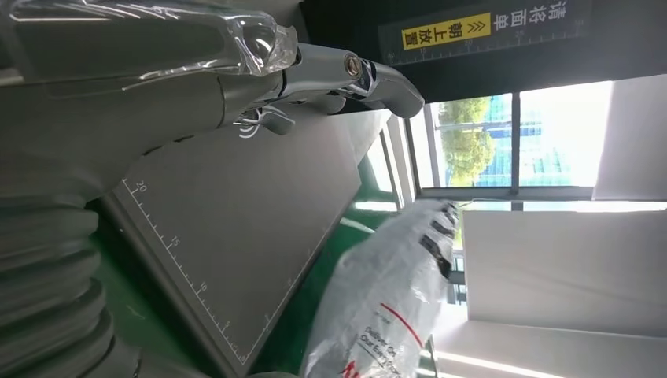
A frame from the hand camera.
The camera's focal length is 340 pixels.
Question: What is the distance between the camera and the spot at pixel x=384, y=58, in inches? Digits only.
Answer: 13.8

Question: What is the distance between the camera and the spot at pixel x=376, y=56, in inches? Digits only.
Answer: 13.9

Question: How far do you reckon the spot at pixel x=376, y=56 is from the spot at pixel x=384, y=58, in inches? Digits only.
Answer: 0.3

